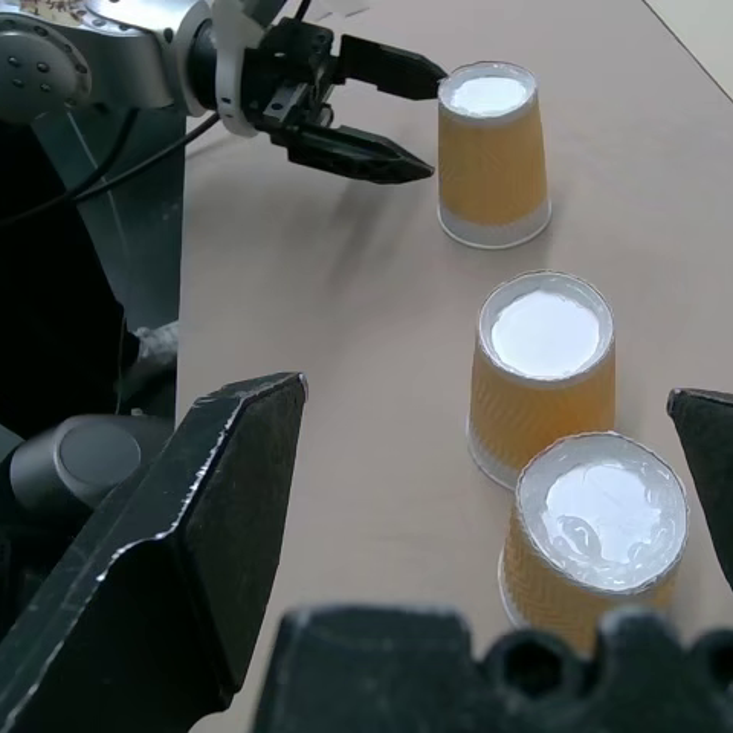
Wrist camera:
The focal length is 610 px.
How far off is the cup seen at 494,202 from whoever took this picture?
~339 millimetres
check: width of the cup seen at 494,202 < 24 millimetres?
No
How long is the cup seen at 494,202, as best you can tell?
~100 millimetres
